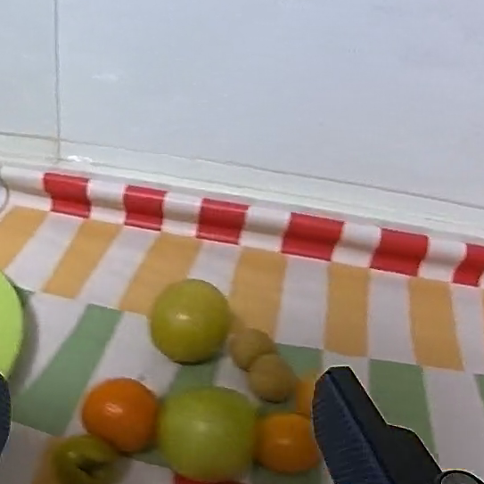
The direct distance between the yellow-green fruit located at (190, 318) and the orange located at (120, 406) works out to 76 mm.
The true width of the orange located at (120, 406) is 38 mm.
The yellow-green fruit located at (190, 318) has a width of 47 mm.
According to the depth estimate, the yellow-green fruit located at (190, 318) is 315 mm from the camera.
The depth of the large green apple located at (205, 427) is 241 mm.
